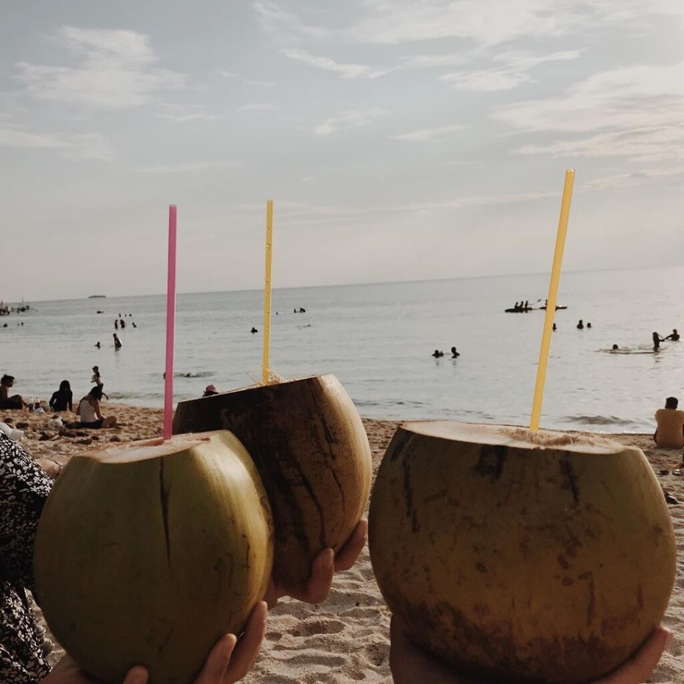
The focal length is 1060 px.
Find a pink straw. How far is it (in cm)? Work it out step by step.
Location: (169, 325)
Edges: (167, 438), (172, 204)
Size in pixels = √((172 - 167)² + (438 - 204)²) = 234 px
Real size ≈ 13.9 cm
Depth = focal length · real size / size in pixels = 1060 · 13.9 / 234 = 63.0 cm
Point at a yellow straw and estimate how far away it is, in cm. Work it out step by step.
Location: (552, 300)
Edges: (534, 429), (570, 169)
Size in pixels = √((570 - 534)² + (429 - 169)²) = 262 px
Real size ≈ 15.6 cm
Depth = focal length · real size / size in pixels = 1060 · 15.6 / 262 = 63.1 cm
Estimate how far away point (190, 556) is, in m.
0.56
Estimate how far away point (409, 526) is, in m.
0.59
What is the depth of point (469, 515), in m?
0.57
